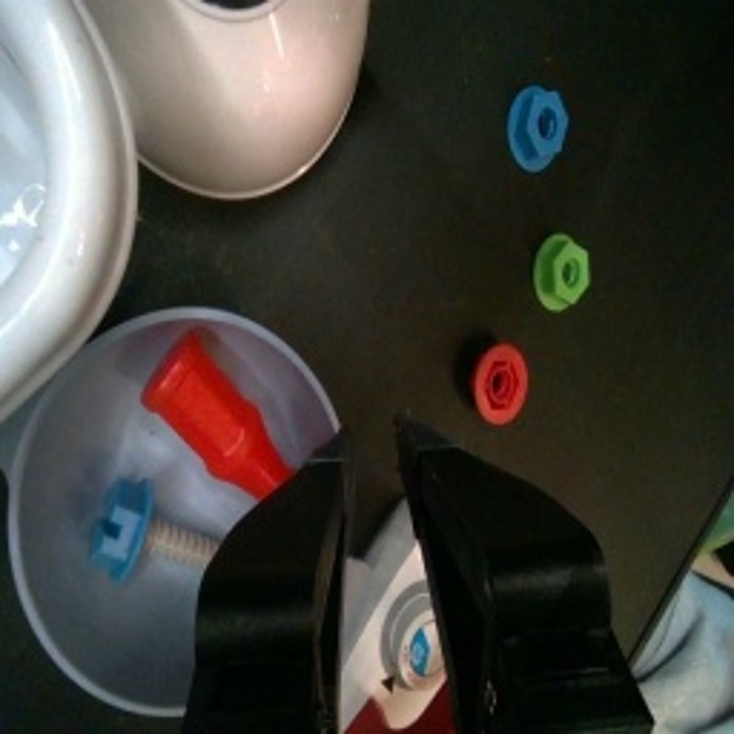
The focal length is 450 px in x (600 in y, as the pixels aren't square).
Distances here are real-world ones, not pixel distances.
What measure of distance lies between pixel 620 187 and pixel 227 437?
0.983ft

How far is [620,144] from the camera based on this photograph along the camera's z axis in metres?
0.319

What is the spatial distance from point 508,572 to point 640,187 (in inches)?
13.25

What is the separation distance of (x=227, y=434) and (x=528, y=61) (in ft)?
0.842

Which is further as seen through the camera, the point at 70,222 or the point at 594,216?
the point at 594,216

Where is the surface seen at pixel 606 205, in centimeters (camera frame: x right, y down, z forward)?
(17.1, -8.9, 32.0)

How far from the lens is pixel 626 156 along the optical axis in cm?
32.2

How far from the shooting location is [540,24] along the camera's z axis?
0.955 feet

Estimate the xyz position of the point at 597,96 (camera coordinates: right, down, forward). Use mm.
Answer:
(159, -143, 310)

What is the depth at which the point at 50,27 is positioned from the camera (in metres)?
0.105

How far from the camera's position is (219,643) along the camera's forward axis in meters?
0.069

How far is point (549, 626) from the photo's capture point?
71mm

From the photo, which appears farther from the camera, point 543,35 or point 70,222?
point 543,35

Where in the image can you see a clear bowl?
(273, 359)

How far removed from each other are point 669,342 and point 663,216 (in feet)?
0.242

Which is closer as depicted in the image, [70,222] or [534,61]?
[70,222]

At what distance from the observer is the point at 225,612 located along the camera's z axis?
0.069 m

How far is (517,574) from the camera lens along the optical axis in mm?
72
